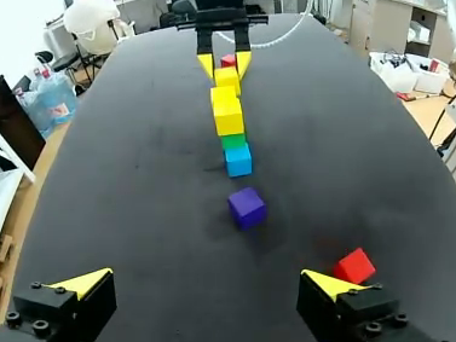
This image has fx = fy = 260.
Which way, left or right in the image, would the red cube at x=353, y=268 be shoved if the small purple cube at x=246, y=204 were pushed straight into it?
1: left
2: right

2

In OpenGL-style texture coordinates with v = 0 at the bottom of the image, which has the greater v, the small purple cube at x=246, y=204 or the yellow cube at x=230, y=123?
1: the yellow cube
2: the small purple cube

1

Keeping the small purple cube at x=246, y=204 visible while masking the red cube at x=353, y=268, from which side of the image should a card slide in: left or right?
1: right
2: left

1

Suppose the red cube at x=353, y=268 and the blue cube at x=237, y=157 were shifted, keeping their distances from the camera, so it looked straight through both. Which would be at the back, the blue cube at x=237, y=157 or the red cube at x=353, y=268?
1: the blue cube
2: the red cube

1

